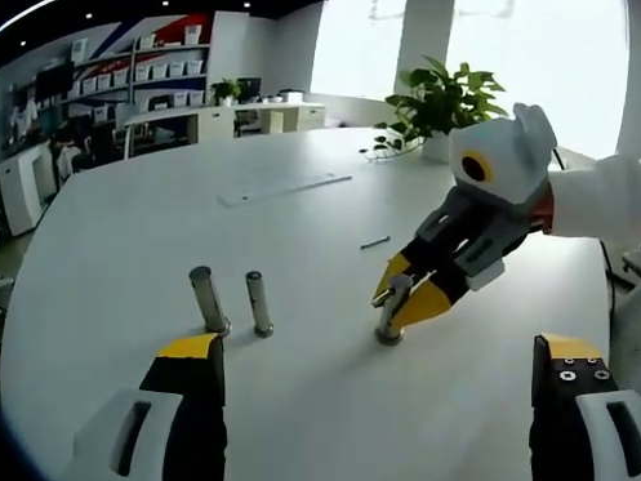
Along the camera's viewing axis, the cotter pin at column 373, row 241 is 369 millimetres out.
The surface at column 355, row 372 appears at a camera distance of 200 millimetres.
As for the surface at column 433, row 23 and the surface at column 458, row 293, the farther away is the surface at column 433, row 23.
